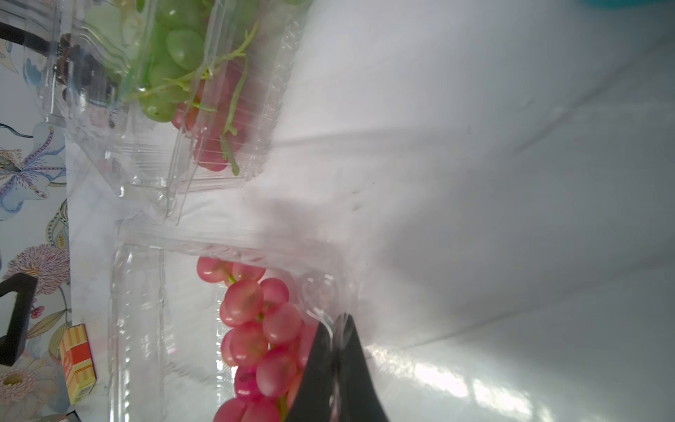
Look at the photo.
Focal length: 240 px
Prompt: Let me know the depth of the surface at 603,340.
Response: 0.079 m

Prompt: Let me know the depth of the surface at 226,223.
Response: 0.180 m

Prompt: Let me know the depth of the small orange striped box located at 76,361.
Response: 0.362 m

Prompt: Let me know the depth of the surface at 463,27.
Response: 0.098 m

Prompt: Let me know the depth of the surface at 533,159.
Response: 0.087 m

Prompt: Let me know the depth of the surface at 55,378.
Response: 0.472 m

